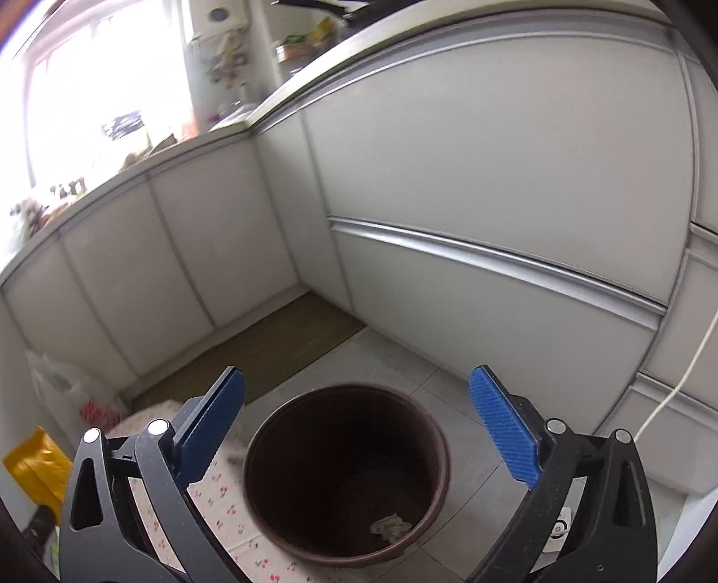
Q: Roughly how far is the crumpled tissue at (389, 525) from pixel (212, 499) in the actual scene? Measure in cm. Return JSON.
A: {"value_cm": 32.0}
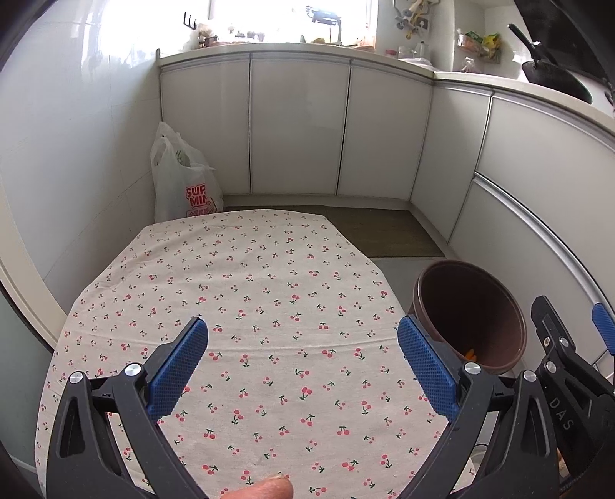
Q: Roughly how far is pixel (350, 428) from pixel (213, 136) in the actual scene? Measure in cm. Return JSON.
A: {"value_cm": 103.5}
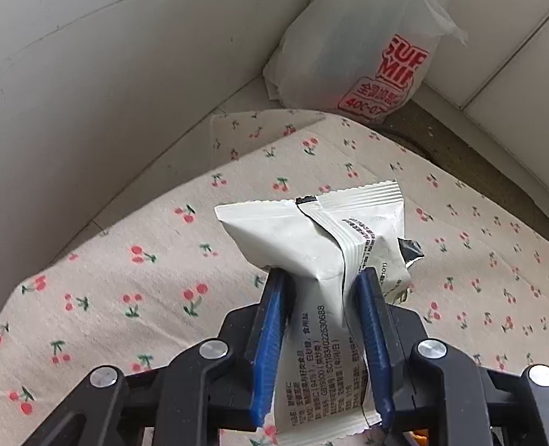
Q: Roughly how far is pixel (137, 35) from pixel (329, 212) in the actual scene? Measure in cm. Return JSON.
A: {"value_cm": 26.9}
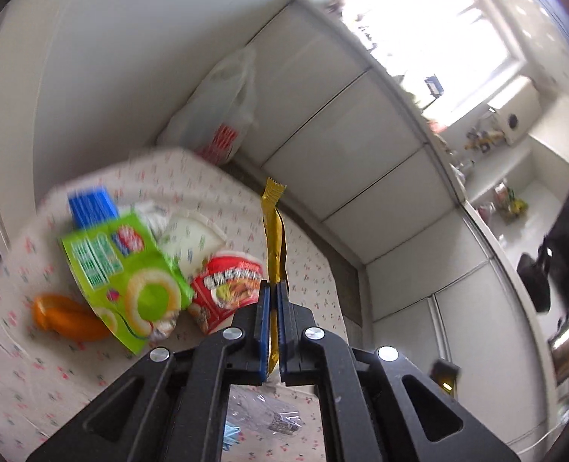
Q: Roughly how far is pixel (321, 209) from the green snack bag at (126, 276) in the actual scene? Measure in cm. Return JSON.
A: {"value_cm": 99.2}
